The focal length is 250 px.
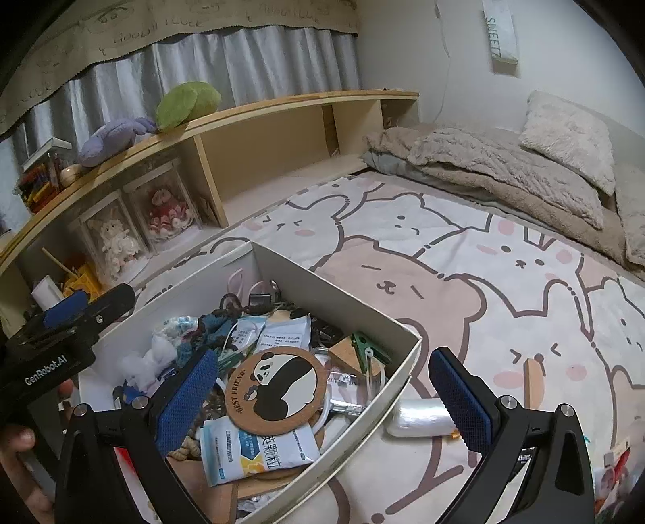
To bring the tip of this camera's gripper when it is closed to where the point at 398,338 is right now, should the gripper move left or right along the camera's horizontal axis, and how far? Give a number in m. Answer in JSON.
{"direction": "right", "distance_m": 0.065}

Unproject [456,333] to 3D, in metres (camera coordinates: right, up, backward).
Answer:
(0.191, -0.082, -0.319)

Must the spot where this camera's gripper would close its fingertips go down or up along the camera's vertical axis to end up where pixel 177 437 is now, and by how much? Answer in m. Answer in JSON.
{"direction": "down", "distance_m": 0.020}

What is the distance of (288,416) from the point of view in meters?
0.172

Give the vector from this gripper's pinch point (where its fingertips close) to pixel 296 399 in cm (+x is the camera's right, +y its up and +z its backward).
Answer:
(-2.4, -6.3, -5.6)

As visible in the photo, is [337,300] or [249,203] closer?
[337,300]

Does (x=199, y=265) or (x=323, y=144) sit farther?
(x=323, y=144)

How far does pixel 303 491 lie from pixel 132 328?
0.881 feet

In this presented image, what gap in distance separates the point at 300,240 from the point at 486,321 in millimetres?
404

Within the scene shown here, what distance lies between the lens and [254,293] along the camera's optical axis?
1.162 feet

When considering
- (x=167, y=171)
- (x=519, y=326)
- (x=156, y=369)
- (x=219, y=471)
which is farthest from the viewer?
(x=167, y=171)

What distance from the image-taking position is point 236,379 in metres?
0.215

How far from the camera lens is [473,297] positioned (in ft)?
1.191

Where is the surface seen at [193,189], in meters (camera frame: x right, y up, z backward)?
(-0.343, 0.230, -0.558)

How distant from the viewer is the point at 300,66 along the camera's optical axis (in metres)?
0.775

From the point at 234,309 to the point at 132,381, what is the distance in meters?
0.163

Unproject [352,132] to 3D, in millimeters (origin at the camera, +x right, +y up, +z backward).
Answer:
(119, 615, -922)

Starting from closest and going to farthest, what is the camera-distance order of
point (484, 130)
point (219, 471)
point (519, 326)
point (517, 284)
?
point (219, 471) < point (519, 326) < point (517, 284) < point (484, 130)

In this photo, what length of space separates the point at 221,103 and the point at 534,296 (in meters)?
1.059

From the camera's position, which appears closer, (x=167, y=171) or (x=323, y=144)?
(x=167, y=171)

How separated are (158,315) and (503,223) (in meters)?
0.719

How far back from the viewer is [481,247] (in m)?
0.453

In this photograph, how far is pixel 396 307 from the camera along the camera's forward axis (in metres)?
0.379

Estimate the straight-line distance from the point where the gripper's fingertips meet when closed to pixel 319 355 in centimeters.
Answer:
13.3

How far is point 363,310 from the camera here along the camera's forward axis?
23.7 centimetres

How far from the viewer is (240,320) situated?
11.55 inches

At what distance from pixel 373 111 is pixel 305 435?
101.5cm
